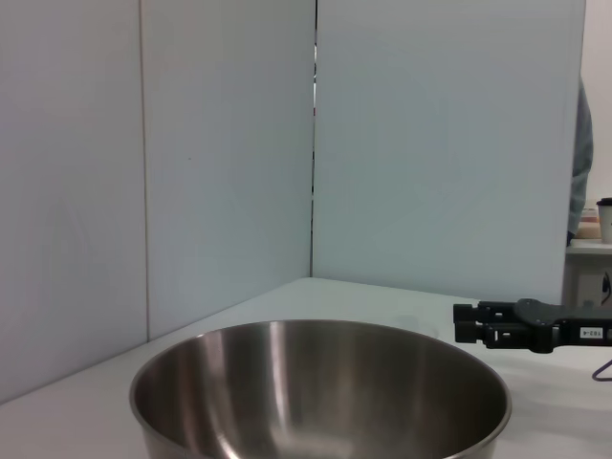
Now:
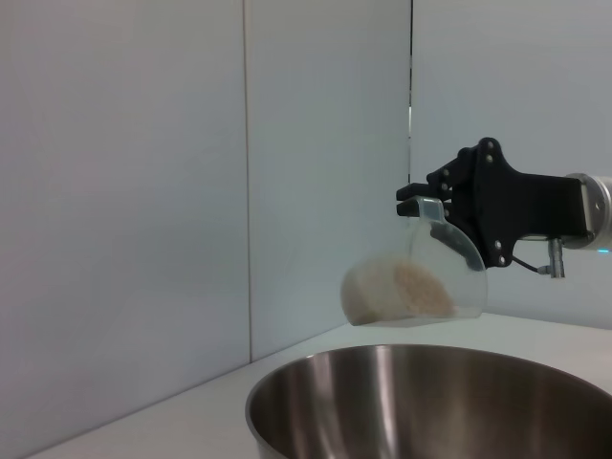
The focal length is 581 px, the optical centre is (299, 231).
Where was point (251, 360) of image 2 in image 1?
[149, 339]
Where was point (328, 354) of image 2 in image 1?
[220, 332]
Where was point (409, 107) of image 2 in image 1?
[314, 83]
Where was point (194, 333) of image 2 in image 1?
[84, 314]
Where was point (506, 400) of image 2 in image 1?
[391, 370]
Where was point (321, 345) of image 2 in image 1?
[222, 321]
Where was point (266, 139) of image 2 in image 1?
[161, 110]
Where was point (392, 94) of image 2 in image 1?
[294, 67]
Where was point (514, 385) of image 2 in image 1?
[399, 356]
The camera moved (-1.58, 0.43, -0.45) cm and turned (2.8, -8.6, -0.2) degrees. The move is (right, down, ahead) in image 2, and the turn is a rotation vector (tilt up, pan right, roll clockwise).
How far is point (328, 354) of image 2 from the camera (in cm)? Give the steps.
Same point in image 1: (220, 332)
Lens distortion: small
Corrected for the turn = (220, 332) rotated by (-2.8, 8.6, 0.2) degrees = (307, 360)
Shift in x = 307 - 328 = -21 px
Pixels from centre = 307 - 299 = 8 px
Depth = (focal length * move right - pixels from centre * move ahead) / shift = (581 * (-1.58) - 8 * (-0.45)) / (-21) = (-917.98 - (-3.6)) / (-21) = -914.38 / (-21) = 43.5 cm
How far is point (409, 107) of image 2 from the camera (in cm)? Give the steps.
Same point in image 1: (314, 83)
Lens distortion: small
Corrected for the turn = (314, 83) rotated by (-2.8, 8.6, 0.2) degrees = (402, 111)
Shift in x = 402 - 409 = -7 px, too small to triangulate
Depth by eye: about 95.9 cm
